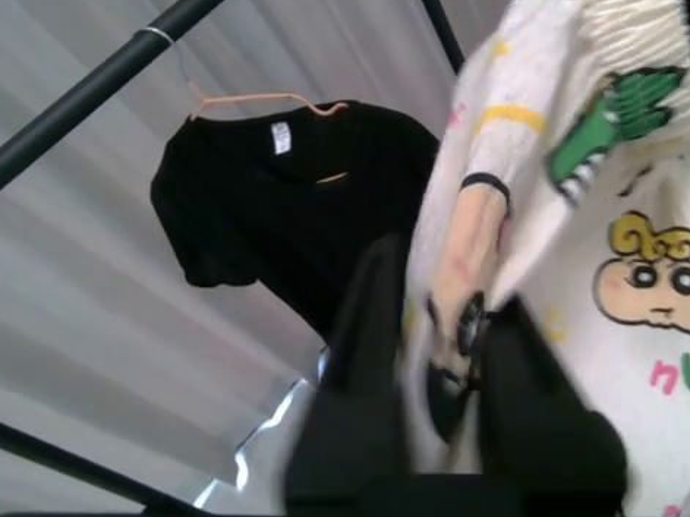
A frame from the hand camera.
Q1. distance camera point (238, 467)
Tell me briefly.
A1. Estimated at 5.1 feet.

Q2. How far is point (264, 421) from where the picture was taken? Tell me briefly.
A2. 5.1 feet, roughly.

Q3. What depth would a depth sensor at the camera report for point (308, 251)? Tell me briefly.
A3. The camera is 2.1 feet from point (308, 251).

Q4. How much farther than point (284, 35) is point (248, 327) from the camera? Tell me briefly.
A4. Estimated 1.5 feet.

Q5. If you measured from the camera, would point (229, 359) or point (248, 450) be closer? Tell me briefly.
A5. Pretty sure it's point (229, 359).

